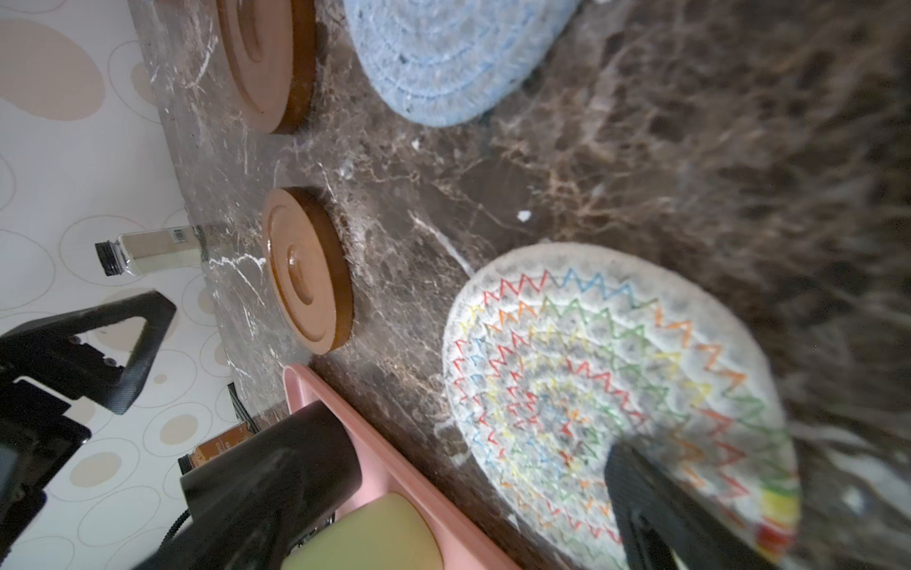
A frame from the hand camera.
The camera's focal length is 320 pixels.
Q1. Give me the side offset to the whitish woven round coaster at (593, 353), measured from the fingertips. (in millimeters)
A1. 38 right

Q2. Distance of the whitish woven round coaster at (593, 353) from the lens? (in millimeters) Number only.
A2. 90

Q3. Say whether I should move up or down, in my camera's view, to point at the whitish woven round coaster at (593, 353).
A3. up

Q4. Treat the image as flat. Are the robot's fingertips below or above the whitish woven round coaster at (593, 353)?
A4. below

